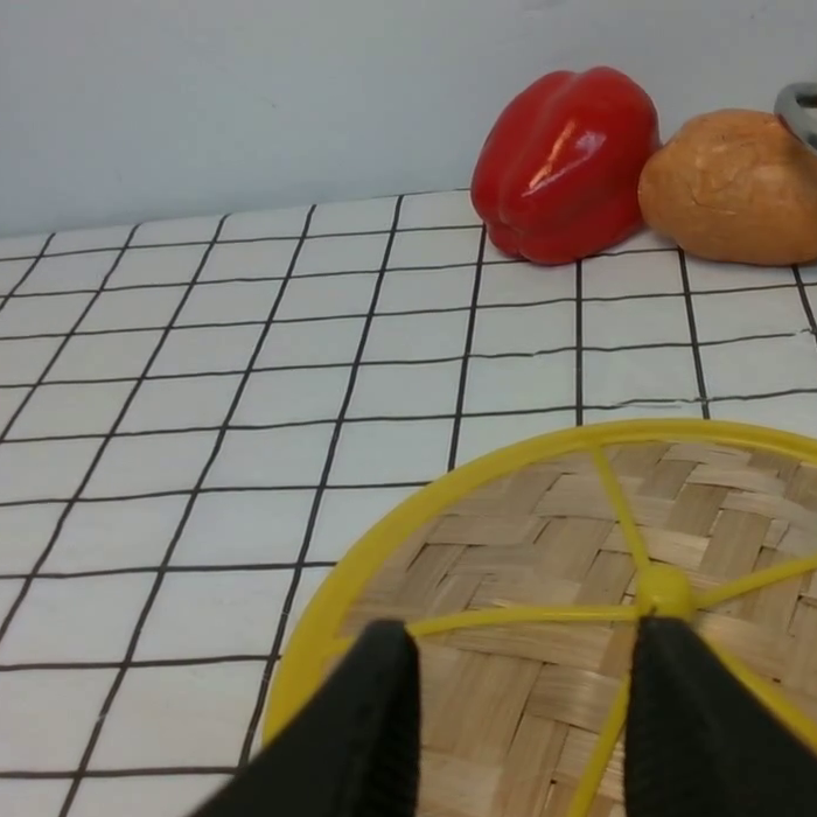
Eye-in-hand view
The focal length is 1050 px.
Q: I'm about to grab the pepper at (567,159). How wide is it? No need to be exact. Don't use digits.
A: three inches
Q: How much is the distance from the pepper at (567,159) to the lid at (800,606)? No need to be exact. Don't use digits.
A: nine inches
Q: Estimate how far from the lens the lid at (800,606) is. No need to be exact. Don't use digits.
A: eleven inches
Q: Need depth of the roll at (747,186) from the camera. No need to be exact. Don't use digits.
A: sixteen inches
